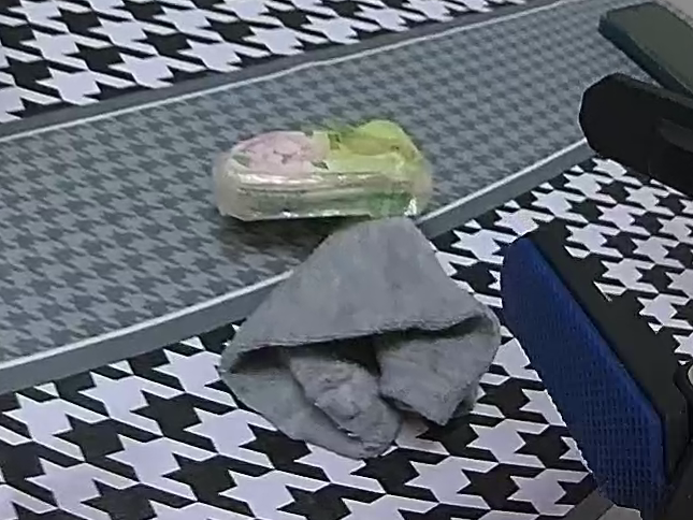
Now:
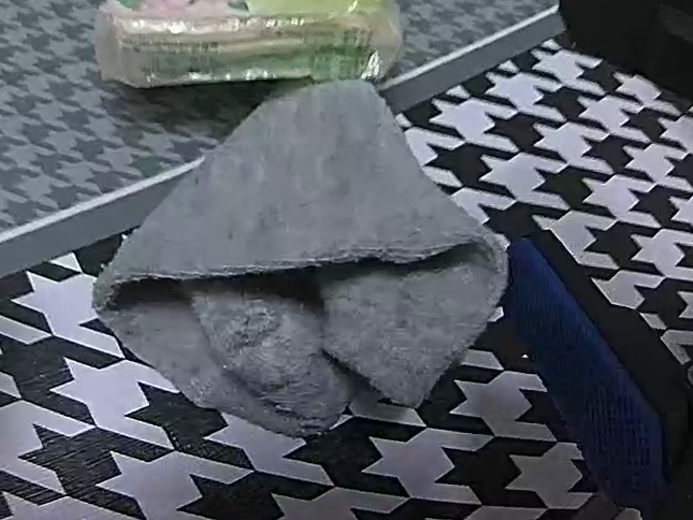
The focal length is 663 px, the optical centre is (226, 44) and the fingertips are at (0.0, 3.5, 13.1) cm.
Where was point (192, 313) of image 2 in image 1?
[289, 373]
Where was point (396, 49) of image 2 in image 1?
[428, 195]
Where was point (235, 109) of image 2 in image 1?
[310, 237]
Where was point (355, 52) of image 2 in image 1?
[399, 197]
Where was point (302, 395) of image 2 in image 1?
[367, 423]
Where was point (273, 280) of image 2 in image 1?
[348, 347]
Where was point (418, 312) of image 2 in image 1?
[443, 362]
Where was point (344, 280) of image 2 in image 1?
[394, 346]
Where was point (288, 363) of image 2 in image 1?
[359, 399]
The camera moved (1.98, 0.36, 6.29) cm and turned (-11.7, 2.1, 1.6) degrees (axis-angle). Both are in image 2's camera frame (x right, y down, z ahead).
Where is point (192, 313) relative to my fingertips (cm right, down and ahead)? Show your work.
Same point in image 1: (289, 373)
Lens distortion: too large to triangulate
Depth ≈ 12.3 cm
Right of the camera ≈ -0.7 cm
Down from the camera ≈ 5.3 cm
From the fingertips = (right, down, depth) - fingertips = (-0.7, 5.3, 12.3) - (0.0, 3.5, 13.1) = (-0.7, 1.8, -0.8) cm
Would the fingertips close on that exact spot? maybe
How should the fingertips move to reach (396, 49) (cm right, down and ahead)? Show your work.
Same point in image 1: (428, 195)
Lens distortion: small
Corrected for the turn = (428, 195) rotated by (11.7, -2.1, -1.6) degrees = (399, 51)
Parallax in x = 399 - 396 = 3 px, too small to triangulate
Depth ≈ 15.9 cm
Right of the camera = (x - centre x) × depth / focal length = (396 - 226) × 15.9 / 663 = 4.1 cm
Down from the camera = (y - centre y) × depth / focal length = (49 - 44) × 15.9 / 663 = 0.1 cm
From the fingertips = (right, down, depth) - fingertips = (4.1, 0.1, 15.9) - (0.0, 3.5, 13.1) = (4.1, -3.4, 2.8) cm
Would the fingertips close on that exact spot? no
